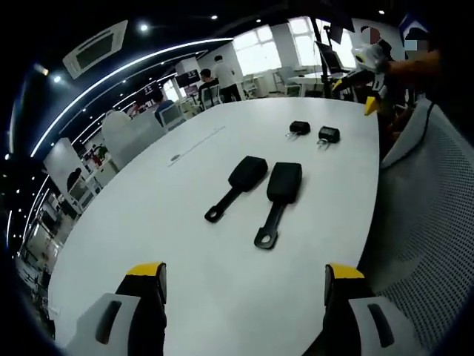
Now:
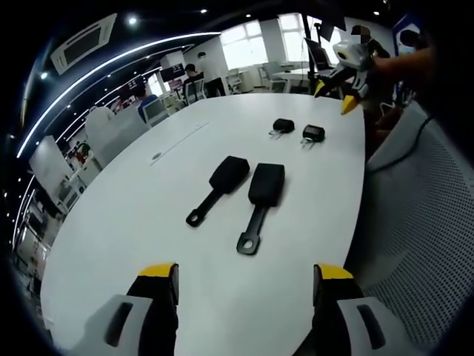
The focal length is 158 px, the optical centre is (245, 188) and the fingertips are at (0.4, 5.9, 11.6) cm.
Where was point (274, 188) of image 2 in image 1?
[291, 186]
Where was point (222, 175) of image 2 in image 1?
[241, 174]
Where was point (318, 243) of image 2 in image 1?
[334, 240]
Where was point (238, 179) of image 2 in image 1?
[257, 177]
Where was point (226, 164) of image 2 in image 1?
[244, 163]
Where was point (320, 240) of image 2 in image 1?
[336, 237]
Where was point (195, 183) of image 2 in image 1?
[213, 183]
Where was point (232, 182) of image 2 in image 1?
[250, 180]
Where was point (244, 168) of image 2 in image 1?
[263, 168]
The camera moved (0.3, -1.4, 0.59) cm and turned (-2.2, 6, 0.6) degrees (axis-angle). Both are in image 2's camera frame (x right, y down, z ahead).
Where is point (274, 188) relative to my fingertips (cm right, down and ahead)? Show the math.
Same point in image 1: (291, 186)
Lens distortion: small
Corrected for the turn = (291, 186) rotated by (2.2, -6, -0.6) degrees = (274, 180)
Parallax in y = 180 − 188 = -8 px, too small to triangulate
Estimated depth ≈ 23.7 cm
Right of the camera = (x − centre x) × depth ÷ focal length = (274 − 245) × 23.7 ÷ 158 = 4.3 cm
Down from the camera = (y − centre y) × depth ÷ focal length = (188 − 188) × 23.7 ÷ 158 = 0.0 cm
From the fingertips = (right, down, depth) − fingertips = (4.3, 0.0, 23.7) − (0.4, 5.9, 11.6) = (3.9, -5.9, 12.1) cm
Between the fingers? no
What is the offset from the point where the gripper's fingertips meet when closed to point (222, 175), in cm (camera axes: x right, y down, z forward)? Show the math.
Same point in image 1: (241, 174)
Lens distortion: small
Corrected for the turn = (241, 174) rotated by (2.2, -6, -0.6) degrees = (224, 168)
Parallax in y = 168 − 175 = -7 px, too small to triangulate
Estimated depth ≈ 28.1 cm
Right of the camera = (x − centre x) × depth ÷ focal length = (222 − 245) × 28.1 ÷ 158 = -4.1 cm
Down from the camera = (y − centre y) × depth ÷ focal length = (175 − 188) × 28.1 ÷ 158 = -2.3 cm
From the fingertips = (right, down, depth) − fingertips = (-4.1, -2.3, 28.1) − (0.4, 5.9, 11.6) = (-4.5, -8.2, 16.5) cm
Between the fingers? no
